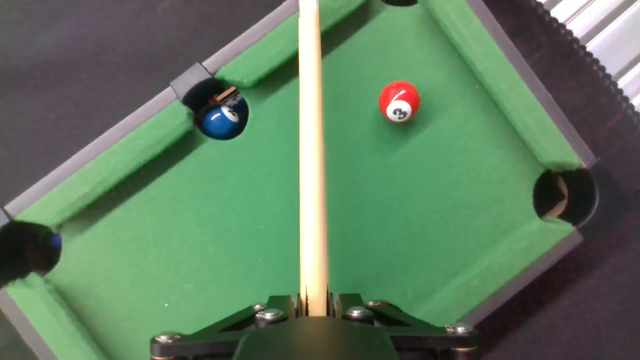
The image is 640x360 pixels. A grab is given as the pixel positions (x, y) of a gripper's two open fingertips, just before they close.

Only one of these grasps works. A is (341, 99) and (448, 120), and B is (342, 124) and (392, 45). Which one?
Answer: A

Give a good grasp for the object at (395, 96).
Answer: [[372, 75], [418, 132]]

